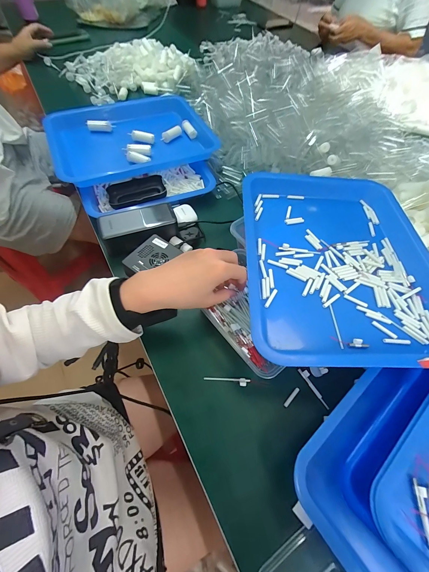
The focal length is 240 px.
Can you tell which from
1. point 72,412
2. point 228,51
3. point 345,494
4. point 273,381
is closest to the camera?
point 345,494

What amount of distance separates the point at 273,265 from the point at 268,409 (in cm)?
19.8

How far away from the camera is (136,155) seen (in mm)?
497

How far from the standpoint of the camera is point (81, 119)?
1.797ft

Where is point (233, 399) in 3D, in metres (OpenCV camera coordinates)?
(0.026, 0.152, 0.319)

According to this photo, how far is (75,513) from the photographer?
27.7 centimetres

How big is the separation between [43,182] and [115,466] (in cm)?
85.0

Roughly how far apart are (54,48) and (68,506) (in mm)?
1213

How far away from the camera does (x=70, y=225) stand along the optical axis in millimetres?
767

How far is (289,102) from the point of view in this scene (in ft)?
1.763

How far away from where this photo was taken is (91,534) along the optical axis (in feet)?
0.943

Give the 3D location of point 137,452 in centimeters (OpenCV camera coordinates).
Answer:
(-13.3, 28.6, 41.1)

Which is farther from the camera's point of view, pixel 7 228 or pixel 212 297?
pixel 7 228

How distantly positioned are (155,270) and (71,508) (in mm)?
285

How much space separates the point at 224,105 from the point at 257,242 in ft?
1.520

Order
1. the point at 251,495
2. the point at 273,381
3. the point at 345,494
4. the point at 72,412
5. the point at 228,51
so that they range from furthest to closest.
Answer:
the point at 228,51
the point at 72,412
the point at 273,381
the point at 251,495
the point at 345,494

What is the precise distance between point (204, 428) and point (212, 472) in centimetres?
4.6

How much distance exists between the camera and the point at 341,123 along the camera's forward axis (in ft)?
1.729

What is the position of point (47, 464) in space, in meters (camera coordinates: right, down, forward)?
(-0.177, 0.188, 0.253)

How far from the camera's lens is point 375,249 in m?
0.376

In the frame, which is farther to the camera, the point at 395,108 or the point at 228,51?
the point at 228,51

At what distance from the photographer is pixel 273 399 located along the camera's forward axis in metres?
0.323
